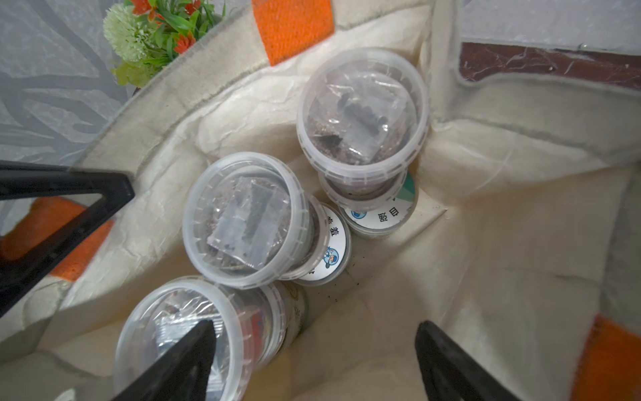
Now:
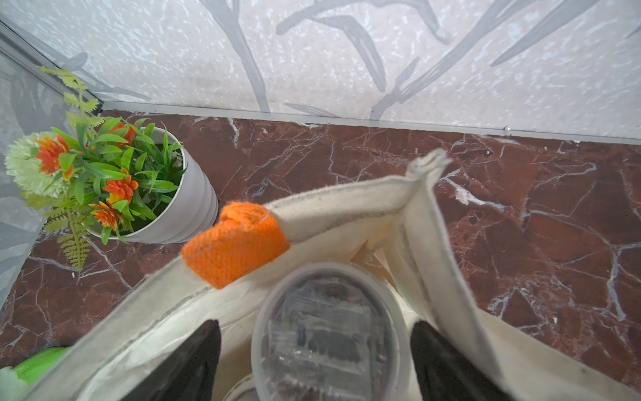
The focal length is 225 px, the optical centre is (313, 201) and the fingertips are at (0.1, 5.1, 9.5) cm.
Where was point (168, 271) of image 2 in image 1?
[238, 17]
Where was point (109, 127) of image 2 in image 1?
out of view
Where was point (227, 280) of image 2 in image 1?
[280, 55]
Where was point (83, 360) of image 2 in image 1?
[176, 88]
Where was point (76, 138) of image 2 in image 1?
out of view
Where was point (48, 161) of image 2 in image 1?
[139, 2]
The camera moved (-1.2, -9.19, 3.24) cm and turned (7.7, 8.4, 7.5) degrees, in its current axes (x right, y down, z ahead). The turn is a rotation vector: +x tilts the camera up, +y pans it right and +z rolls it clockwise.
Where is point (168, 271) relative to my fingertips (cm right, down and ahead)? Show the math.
Same point in image 1: (238, 17)
Lens distortion: small, but non-square pixels can throw off triangulation
Depth ≈ 9.1 cm
Right of the camera ≈ -5.8 cm
Down from the camera ≈ 2.6 cm
From the fingertips = (right, down, depth) − fingertips = (-5.8, 2.6, 9.1) − (0.1, 5.1, 9.5) = (-5.9, -2.5, -0.4) cm
Would closing now pinch that exact spot? no
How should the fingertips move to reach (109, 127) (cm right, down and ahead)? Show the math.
Same point in image 1: out of view, so can't triangulate
Depth ≈ 19.6 cm
Right of the camera ≈ -17.8 cm
Down from the camera ≈ -6.1 cm
From the fingertips = (right, down, depth) − fingertips = (-17.8, -6.1, 19.6) − (0.1, 5.1, 9.5) = (-17.9, -11.2, 10.1) cm
Would closing now pinch that exact spot? no
